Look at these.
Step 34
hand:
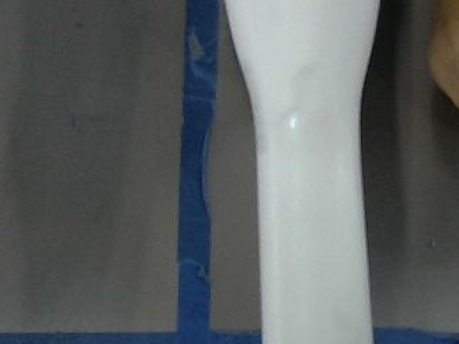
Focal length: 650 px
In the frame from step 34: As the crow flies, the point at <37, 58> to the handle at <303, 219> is 0.100 m.
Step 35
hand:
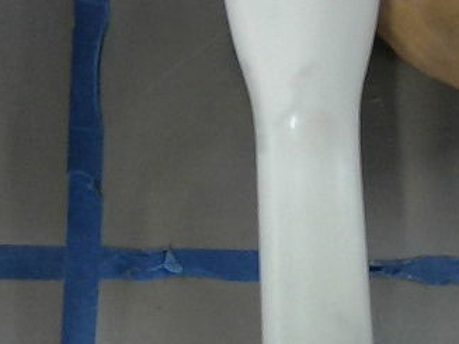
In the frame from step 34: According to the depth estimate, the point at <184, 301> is 0.200 m from the camera.
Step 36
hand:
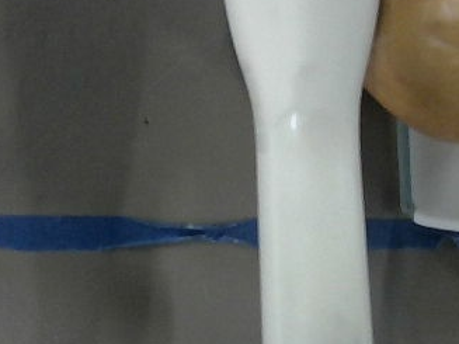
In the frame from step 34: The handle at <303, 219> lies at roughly 0.142 m from the camera.
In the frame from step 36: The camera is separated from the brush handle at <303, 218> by 0.139 m.
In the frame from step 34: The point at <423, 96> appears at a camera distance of 0.214 m.
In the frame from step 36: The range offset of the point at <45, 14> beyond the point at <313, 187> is 0.048 m.
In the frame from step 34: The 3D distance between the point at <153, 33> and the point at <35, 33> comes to 0.034 m.
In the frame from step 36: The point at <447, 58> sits 0.157 m from the camera.
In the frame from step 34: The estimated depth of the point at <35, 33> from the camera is 0.196 m.
